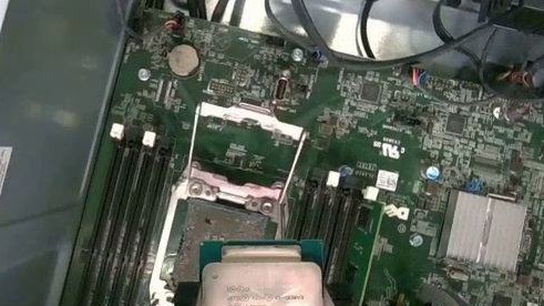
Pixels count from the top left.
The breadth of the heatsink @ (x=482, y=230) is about 4.7 cm.
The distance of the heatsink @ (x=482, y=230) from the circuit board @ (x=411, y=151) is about 6.3 cm.
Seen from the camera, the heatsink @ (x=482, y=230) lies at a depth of 26.8 cm.
